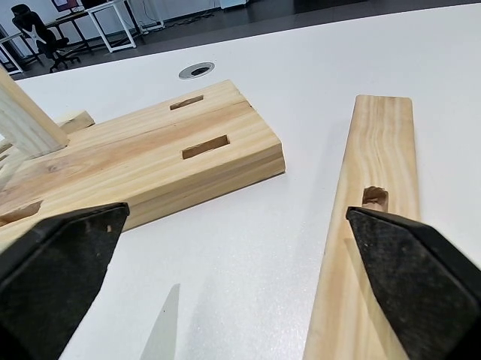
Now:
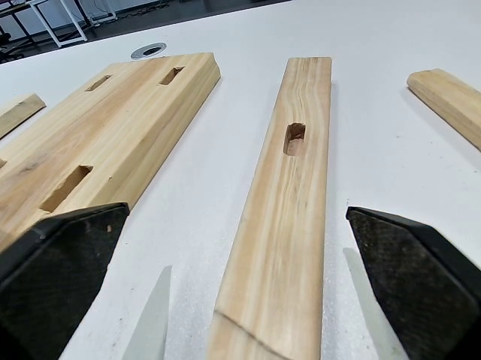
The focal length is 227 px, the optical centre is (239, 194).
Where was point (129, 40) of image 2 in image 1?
[177, 57]
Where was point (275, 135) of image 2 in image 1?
[348, 200]
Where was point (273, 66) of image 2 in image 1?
[332, 97]
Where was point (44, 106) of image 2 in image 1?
[93, 123]
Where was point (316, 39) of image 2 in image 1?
[383, 67]
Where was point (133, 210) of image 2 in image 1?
[173, 266]
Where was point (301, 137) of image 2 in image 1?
[379, 203]
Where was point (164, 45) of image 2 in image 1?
[212, 65]
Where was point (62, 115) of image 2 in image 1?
[109, 143]
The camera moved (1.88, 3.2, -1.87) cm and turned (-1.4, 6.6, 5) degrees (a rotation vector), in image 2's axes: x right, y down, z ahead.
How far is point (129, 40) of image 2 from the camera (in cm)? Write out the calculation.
Match in image 1: (177, 57)
Lens distortion: small
Corrected for the turn = (177, 57) rotated by (1.4, -6.6, -5) degrees = (134, 51)
Disparity in y = 51 - 40 = 11 px
Pixels from centre = 51 - 194 = -143 px
Depth = (focal length * move down - pixels from centre * move ahead) / disparity = (227 * 3.2 - (-143) * (-1.87)) / 11 = (726.4 - 267.41) / 11 = 458.99 / 11 = 41.7 cm
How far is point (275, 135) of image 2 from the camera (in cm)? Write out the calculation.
Match in image 1: (348, 200)
Lens distortion: small
Corrected for the turn = (348, 200) rotated by (1.4, -6.6, -5) degrees = (317, 186)
Disparity in y = 186 - 135 = 51 px
Pixels from centre = 186 - 194 = -8 px
Depth = (focal length * move down - pixels from centre * move ahead) / disparity = (227 * 3.2 - (-8) * (-1.87)) / 51 = (726.4 - 14.96) / 51 = 711.44 / 51 = 13.9 cm
